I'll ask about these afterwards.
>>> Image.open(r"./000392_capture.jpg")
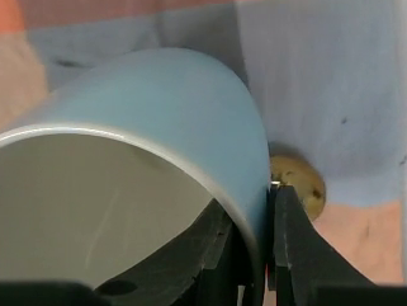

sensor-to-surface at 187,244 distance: 0.099 meters
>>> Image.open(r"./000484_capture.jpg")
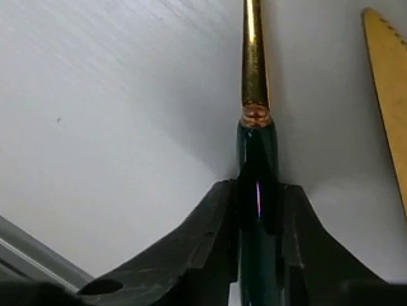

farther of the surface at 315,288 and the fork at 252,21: the fork at 252,21
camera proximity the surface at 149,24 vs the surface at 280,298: the surface at 149,24
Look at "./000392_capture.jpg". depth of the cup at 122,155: 0.201 meters
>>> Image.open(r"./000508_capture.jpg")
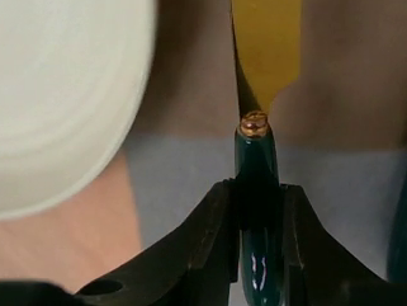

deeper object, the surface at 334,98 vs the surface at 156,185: the surface at 156,185
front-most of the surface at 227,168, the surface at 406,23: the surface at 406,23
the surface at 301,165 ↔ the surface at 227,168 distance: 0.026 meters
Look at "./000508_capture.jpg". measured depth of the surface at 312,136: 0.156 meters
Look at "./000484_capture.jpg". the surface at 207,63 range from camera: 0.133 meters
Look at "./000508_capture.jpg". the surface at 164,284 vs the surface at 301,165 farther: the surface at 301,165
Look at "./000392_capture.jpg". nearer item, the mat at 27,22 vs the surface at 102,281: the surface at 102,281
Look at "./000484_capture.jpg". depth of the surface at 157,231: 0.173 meters
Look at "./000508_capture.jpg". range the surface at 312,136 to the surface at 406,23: 0.046 meters
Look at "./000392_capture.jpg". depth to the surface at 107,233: 0.186 meters
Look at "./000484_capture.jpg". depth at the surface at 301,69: 0.127 meters
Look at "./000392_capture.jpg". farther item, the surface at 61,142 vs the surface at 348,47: the surface at 348,47
